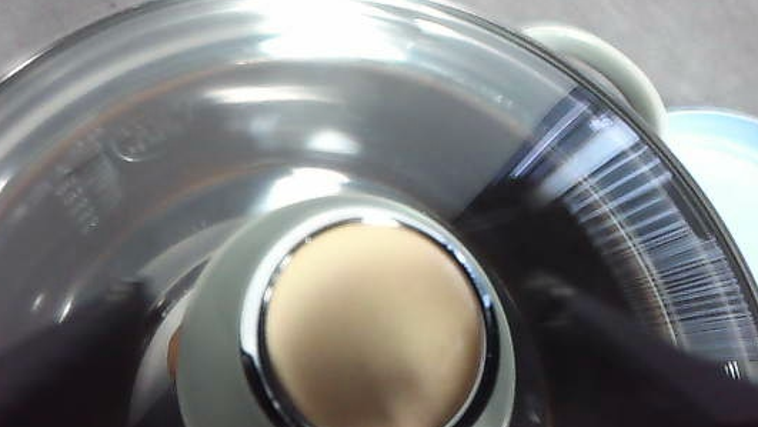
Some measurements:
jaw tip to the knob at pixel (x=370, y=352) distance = 0.022 m
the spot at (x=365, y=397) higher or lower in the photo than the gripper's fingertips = lower
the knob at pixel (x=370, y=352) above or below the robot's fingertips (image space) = below
